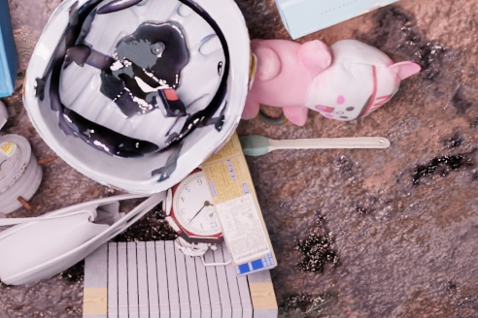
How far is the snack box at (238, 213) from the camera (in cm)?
111.0
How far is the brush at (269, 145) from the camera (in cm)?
115.7
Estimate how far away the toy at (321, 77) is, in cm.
106.6
